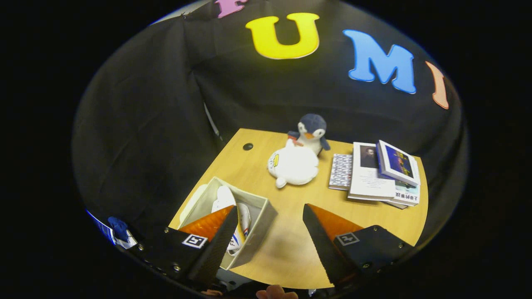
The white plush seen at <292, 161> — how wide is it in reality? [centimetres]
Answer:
About 17.8cm
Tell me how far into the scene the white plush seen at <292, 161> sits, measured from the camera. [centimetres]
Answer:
About 45.3cm
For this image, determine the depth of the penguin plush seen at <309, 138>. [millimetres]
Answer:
About 473mm
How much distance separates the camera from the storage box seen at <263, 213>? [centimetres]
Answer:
About 28.7cm
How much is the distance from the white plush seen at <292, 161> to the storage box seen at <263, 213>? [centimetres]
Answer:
About 23.0cm
